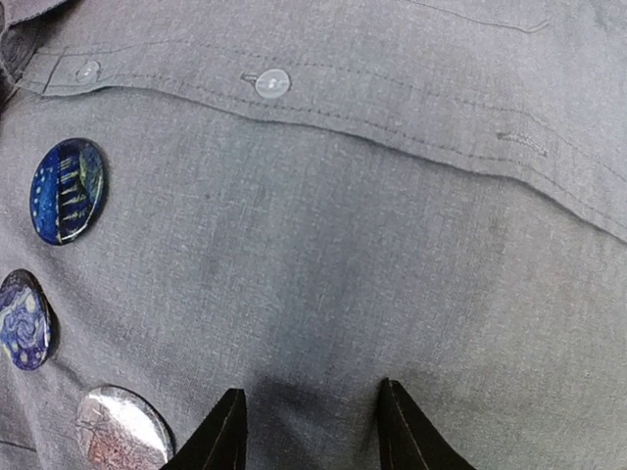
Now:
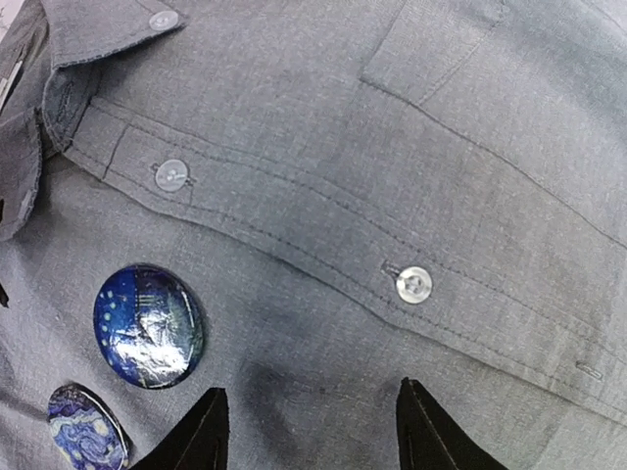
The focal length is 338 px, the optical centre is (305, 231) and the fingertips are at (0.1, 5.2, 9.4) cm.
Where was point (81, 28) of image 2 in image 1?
[26, 4]
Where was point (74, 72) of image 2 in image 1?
[23, 30]
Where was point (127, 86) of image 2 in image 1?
[62, 35]
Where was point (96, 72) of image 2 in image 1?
[41, 34]
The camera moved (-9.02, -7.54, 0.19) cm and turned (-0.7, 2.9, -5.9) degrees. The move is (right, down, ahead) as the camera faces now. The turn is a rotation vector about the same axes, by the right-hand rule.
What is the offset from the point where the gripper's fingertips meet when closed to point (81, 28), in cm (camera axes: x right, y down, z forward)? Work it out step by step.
Match in image 1: (26, 4)
Lens distortion: too large to triangulate
Depth ≈ 10.3 cm
Right of the camera ≈ -9.5 cm
Down from the camera ≈ -8.6 cm
Offset = (right, down, depth) − fingertips = (-9.5, -8.6, 10.3) − (0.1, 5.2, 9.4) = (-9.6, -13.8, 0.9) cm
Between the fingers? no
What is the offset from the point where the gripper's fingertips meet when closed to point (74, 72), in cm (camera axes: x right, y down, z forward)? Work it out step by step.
Match in image 1: (23, 30)
Lens distortion: too large to triangulate
Depth ≈ 10.9 cm
Right of the camera ≈ -9.8 cm
Down from the camera ≈ -6.7 cm
Offset = (right, down, depth) − fingertips = (-9.8, -6.7, 10.9) − (0.1, 5.2, 9.4) = (-9.9, -11.9, 1.5) cm
Between the fingers? no
